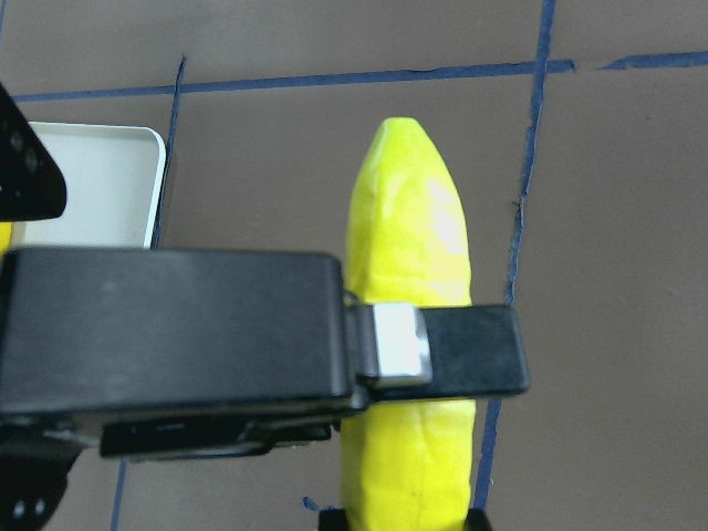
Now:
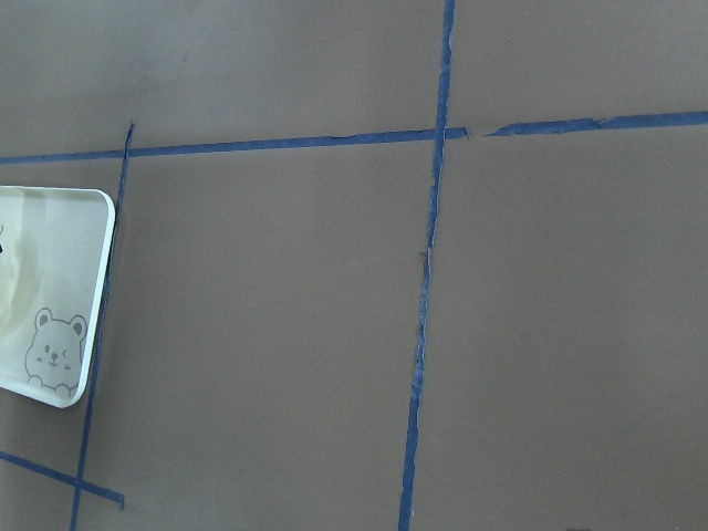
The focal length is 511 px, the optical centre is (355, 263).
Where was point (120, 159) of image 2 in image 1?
[170, 95]
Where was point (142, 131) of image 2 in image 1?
[195, 64]
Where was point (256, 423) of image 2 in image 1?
hidden
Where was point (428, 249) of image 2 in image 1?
[521, 198]
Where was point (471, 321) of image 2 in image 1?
[569, 278]
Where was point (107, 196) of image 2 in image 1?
[157, 133]
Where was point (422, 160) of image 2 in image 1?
[517, 97]
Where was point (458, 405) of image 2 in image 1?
[549, 369]
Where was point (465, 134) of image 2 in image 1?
[571, 67]
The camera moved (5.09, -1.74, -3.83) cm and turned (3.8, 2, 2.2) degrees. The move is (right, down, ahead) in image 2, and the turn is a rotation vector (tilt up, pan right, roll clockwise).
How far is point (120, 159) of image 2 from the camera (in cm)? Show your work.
Same point in image 1: (170, 95)
Lens distortion: small
Corrected for the turn = (170, 95) rotated by (-3.8, -2, -2.2) degrees = (148, 137)
Parallax in x = 148 - 120 = 28 px
Pixels from centre = 148 - 355 = -207 px
Depth = (focal length · move right - pixels from centre · move ahead) / parallax = (511 · 5.09 - (-207) · (-3.83)) / 28 = (2600.99 - 792.81) / 28 = 1808.18 / 28 = 64.6 cm
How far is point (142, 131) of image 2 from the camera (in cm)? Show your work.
Same point in image 1: (195, 64)
Lens distortion: small
Corrected for the turn = (195, 64) rotated by (-3.8, -2, -2.2) degrees = (172, 107)
Parallax in x = 172 - 142 = 30 px
Pixels from centre = 172 - 355 = -183 px
Depth = (focal length · move right - pixels from centre · move ahead) / parallax = (511 · 5.09 - (-183) · (-3.83)) / 30 = (2600.99 - 700.89) / 30 = 1900.1 / 30 = 63.3 cm
